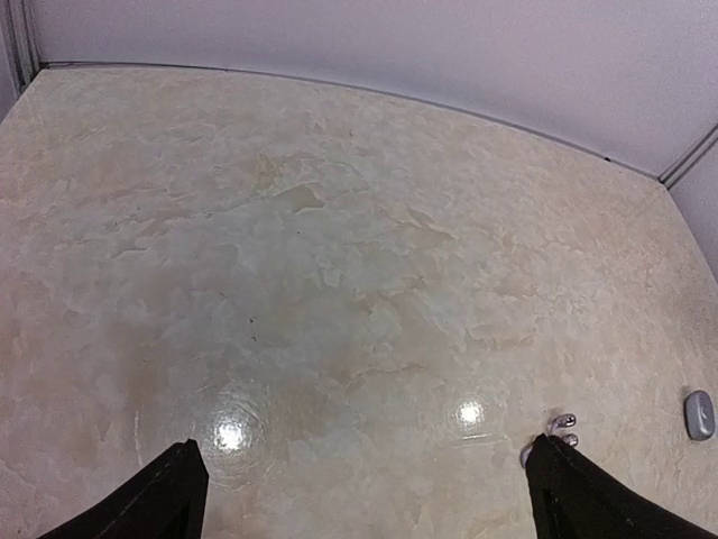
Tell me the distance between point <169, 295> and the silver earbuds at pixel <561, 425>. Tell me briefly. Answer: I get 31.5 centimeters.
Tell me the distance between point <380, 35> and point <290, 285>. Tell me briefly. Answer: I get 34.1 centimeters.
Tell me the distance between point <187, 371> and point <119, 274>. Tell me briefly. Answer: I get 8.9 centimeters.
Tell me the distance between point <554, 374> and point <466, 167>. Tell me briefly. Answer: I get 24.3 centimeters.
